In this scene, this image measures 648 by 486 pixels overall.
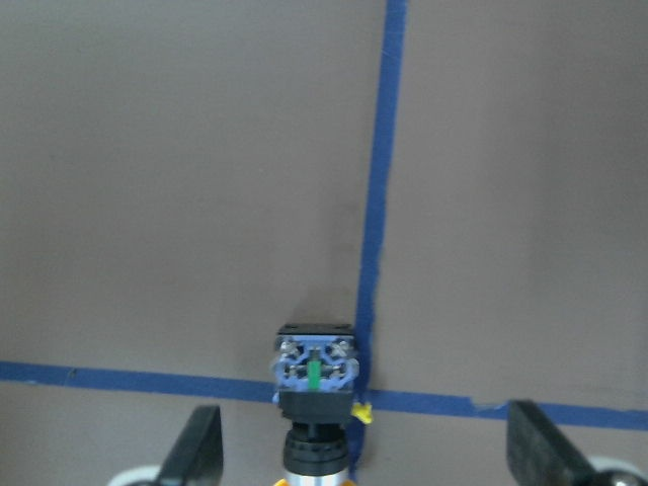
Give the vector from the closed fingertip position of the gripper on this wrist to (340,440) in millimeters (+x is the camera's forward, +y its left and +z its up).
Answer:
(39, 6, -26)

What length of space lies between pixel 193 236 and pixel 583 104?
0.628 ft

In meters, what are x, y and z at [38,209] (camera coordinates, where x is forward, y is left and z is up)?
(0.225, 0.137, 0.017)

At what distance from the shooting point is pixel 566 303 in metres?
0.22

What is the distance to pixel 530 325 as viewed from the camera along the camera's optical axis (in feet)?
0.72

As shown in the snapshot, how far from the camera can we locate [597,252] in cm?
21.8

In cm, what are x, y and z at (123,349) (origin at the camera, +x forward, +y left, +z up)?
(22.5, 9.7, -5.0)

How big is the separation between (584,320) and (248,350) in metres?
0.16

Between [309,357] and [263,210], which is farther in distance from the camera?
[263,210]

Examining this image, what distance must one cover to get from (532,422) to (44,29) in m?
0.26

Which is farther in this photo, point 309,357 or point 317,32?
point 317,32

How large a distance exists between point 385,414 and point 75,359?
0.15 meters

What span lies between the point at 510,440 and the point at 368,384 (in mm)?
88

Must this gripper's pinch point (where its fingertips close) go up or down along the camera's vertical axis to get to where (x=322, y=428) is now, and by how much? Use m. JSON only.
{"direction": "down", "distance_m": 0.020}

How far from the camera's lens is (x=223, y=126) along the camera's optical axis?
22.1 cm

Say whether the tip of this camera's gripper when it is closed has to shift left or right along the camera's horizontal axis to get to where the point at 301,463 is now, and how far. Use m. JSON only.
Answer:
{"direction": "left", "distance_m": 0.022}

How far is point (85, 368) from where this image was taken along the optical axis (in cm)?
22.6

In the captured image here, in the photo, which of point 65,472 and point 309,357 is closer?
point 309,357

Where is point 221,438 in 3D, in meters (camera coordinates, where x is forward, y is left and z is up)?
(0.147, 0.033, -0.061)

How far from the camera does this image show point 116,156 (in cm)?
22.3

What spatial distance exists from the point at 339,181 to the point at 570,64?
0.12 metres

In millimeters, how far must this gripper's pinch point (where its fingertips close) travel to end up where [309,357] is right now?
42

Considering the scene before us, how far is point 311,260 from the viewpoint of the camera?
0.727ft

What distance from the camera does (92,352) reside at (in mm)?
226

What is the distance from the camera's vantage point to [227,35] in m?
0.22
